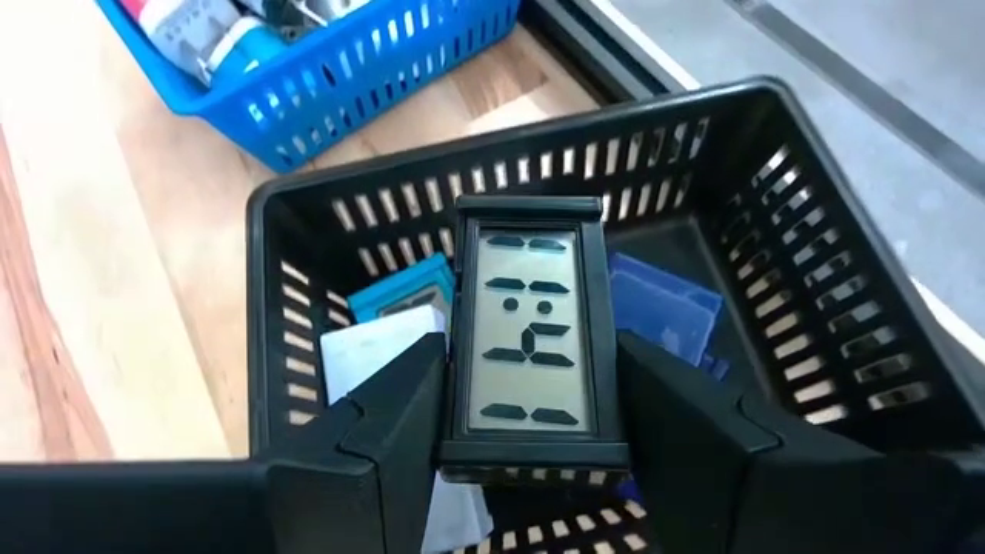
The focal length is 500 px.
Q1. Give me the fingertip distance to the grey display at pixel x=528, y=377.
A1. I estimate 13 mm.

